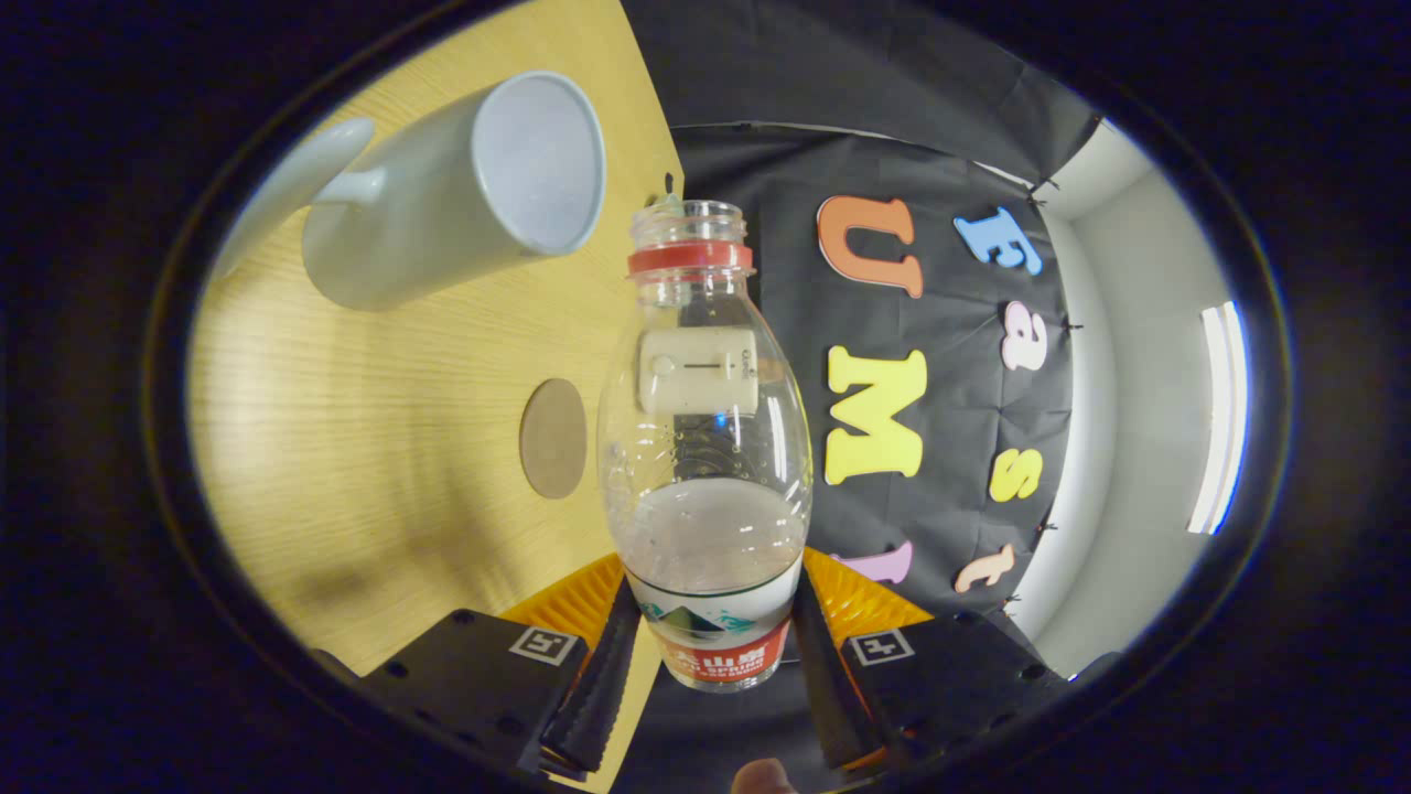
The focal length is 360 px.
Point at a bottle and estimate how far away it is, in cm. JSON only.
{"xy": [706, 442], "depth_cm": 8.6}
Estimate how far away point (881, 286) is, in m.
0.80
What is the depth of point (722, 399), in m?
0.09
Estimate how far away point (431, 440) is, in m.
0.14
